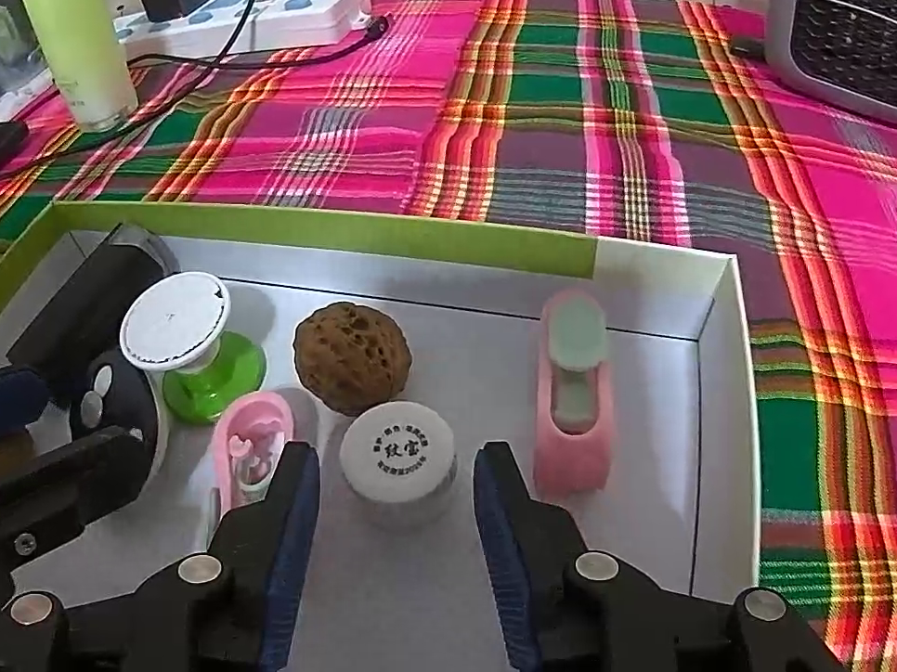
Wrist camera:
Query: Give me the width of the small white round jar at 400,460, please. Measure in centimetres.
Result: roughly 2.6 cm
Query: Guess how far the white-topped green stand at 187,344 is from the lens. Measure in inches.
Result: 5.5 in, roughly.
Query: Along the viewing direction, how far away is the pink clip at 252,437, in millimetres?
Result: The depth is 138 mm.
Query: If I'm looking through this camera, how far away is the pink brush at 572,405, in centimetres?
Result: The camera is 12.6 cm from the pink brush at 572,405.
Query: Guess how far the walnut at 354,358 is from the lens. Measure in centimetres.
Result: The walnut at 354,358 sits about 14.1 cm away.
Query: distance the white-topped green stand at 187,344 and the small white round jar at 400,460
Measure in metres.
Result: My estimate is 0.061 m.
